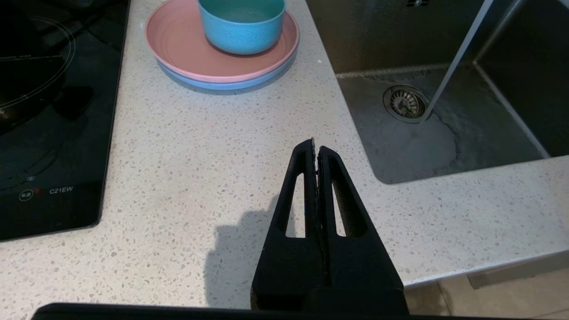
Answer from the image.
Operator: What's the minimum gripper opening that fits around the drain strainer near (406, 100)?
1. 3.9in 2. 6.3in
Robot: 1.
